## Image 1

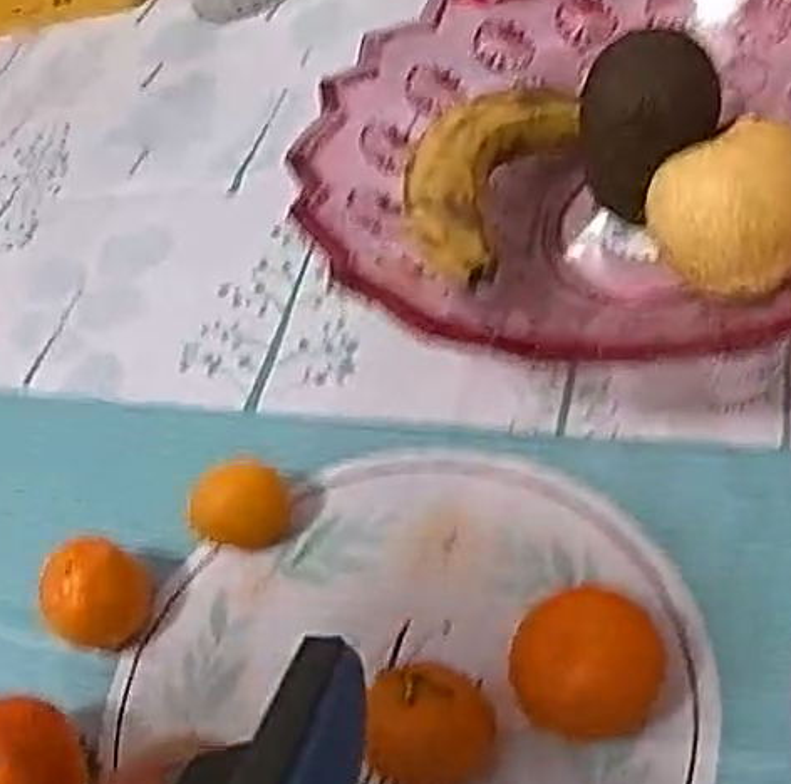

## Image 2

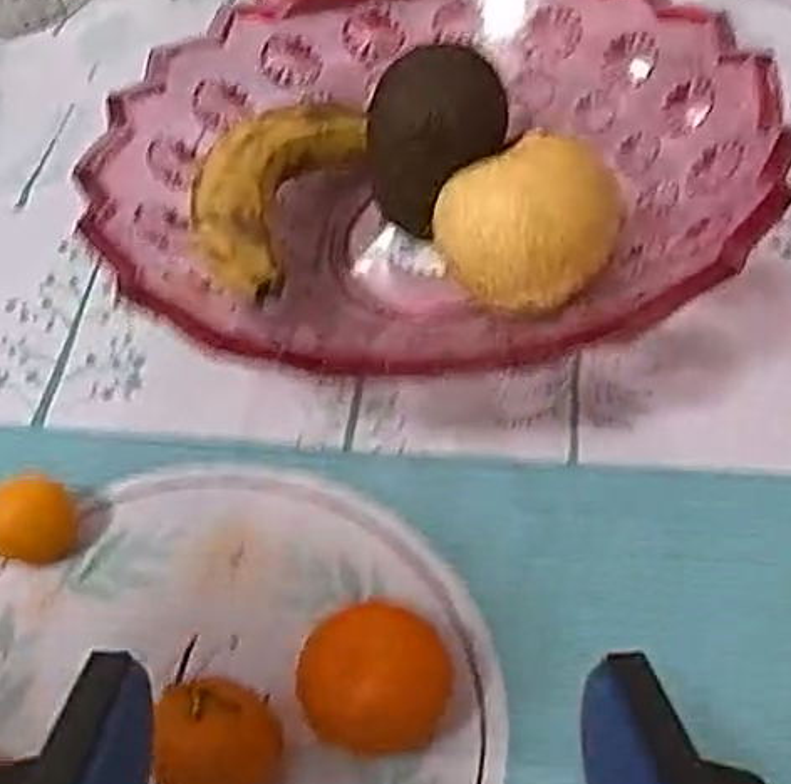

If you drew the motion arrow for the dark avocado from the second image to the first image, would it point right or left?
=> Right
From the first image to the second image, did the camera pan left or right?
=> Right
